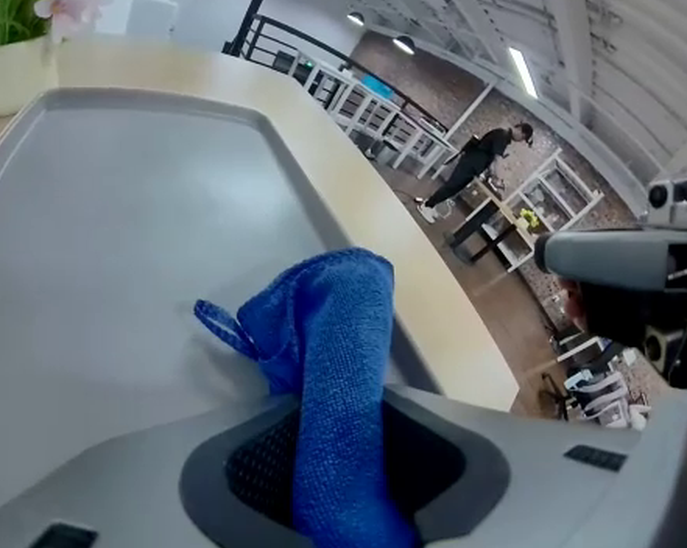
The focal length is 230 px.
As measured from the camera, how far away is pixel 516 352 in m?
2.153

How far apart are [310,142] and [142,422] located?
39.1 cm

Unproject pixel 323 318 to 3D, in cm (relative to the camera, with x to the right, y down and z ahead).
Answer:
(-0.9, 2.0, 10.4)

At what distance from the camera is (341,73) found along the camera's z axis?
2209 mm

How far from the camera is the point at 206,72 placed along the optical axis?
0.336m

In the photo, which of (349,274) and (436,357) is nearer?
(349,274)

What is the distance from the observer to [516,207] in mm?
3729

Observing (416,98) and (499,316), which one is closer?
(499,316)

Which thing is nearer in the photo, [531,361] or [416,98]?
[531,361]

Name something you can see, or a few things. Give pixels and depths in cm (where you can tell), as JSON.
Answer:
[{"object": "cloth", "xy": [337, 343], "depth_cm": 9.6}, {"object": "tray floor", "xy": [100, 234]}]

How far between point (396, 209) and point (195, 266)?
30.9 centimetres

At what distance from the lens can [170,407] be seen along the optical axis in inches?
3.07

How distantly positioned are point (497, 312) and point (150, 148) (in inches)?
119.32

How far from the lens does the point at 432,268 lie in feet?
1.004

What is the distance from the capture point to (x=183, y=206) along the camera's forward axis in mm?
138

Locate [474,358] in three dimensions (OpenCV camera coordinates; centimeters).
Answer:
(14.7, 9.5, 23.8)

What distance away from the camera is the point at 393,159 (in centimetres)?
335.3

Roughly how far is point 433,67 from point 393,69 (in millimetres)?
1017
